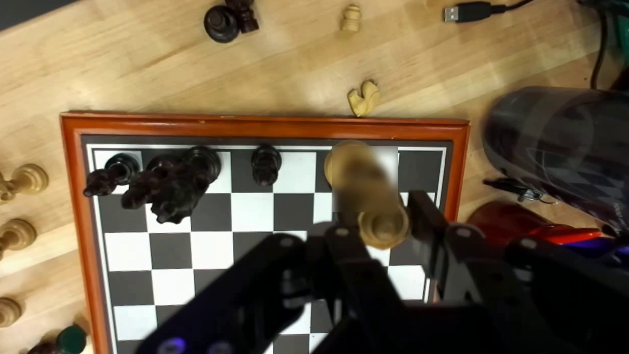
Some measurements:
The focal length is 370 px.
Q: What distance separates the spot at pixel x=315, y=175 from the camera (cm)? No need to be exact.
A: 35 centimetres.
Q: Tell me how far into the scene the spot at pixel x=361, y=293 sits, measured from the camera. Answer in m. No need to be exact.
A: 0.09 metres.
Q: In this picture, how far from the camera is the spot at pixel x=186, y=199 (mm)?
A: 244 millimetres.
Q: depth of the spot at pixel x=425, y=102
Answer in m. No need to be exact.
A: 0.36 metres.
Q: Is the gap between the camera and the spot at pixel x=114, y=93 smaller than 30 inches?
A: Yes.
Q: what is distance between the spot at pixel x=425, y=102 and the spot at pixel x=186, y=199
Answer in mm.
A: 243 millimetres.
